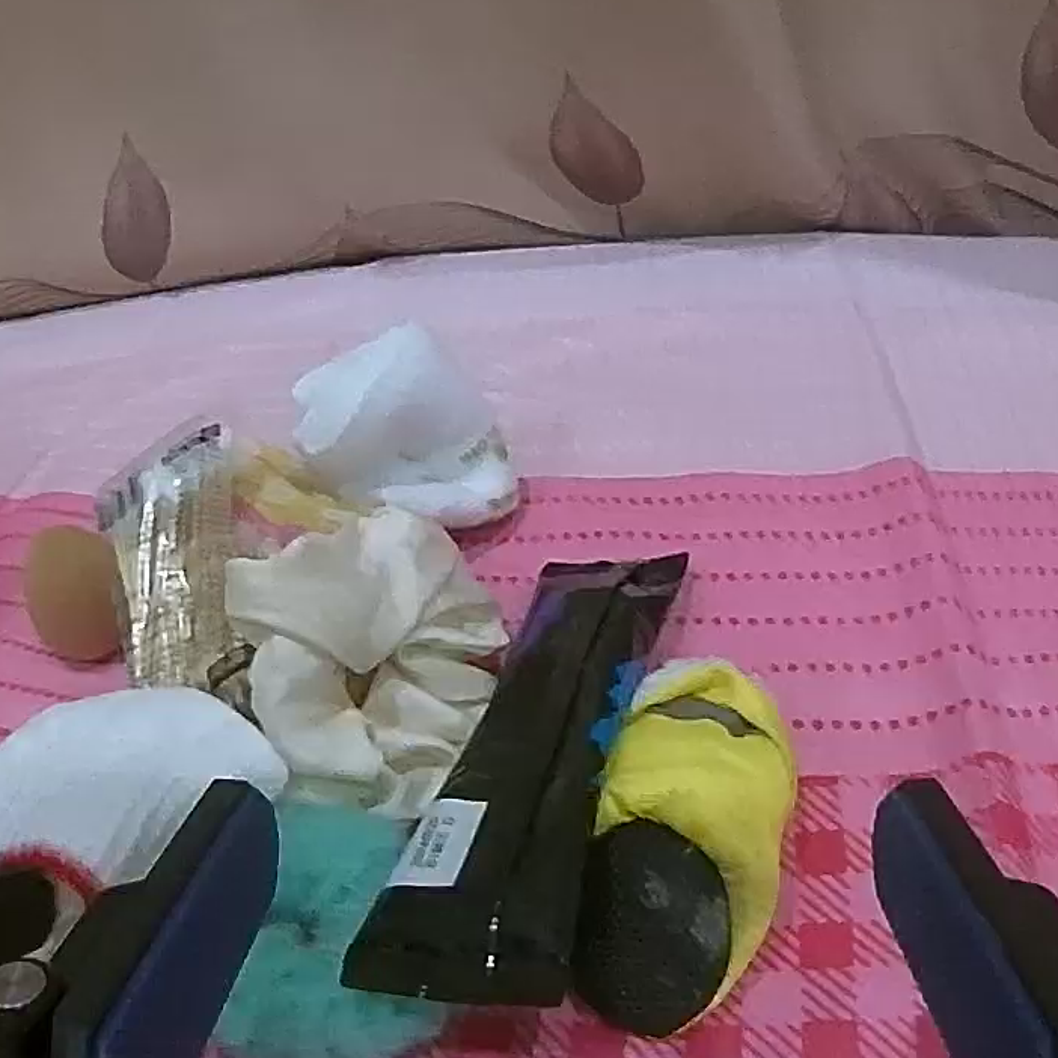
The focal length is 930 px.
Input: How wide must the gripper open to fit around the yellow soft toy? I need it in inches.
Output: 1.6 in.
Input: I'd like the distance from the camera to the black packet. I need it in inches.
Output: 6.9 in.
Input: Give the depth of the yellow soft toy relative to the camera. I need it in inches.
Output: 7.7 in.
